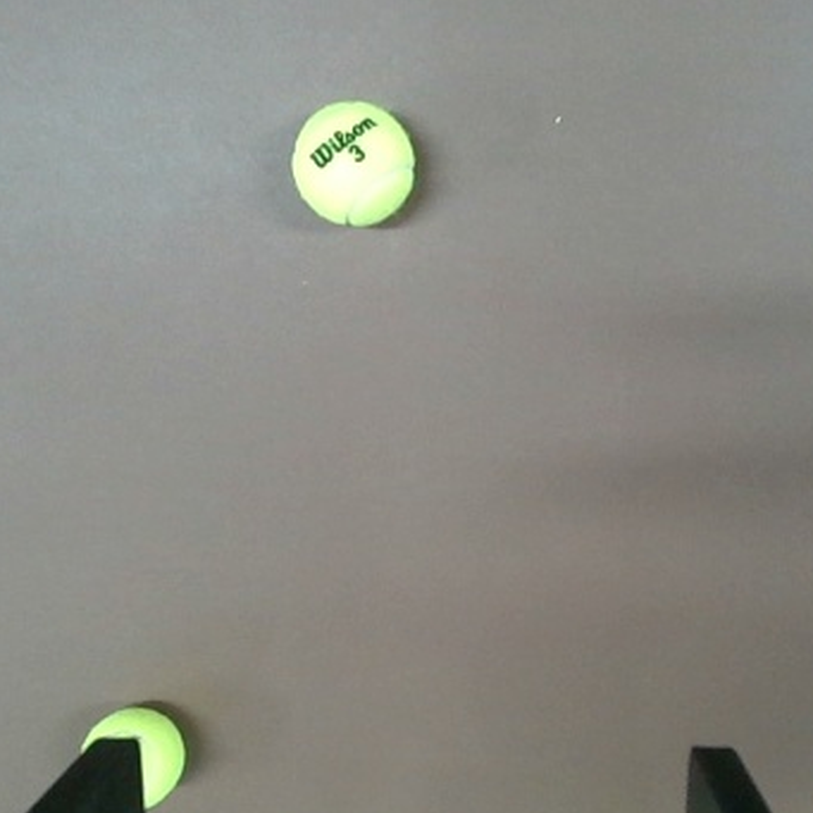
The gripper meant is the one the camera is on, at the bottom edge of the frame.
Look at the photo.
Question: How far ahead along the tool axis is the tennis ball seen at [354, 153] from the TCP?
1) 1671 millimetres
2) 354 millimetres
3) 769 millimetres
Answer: 2)

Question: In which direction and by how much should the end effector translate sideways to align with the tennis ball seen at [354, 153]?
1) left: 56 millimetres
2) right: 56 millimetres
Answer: 1)

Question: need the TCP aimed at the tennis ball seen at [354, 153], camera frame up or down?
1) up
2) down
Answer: 1)

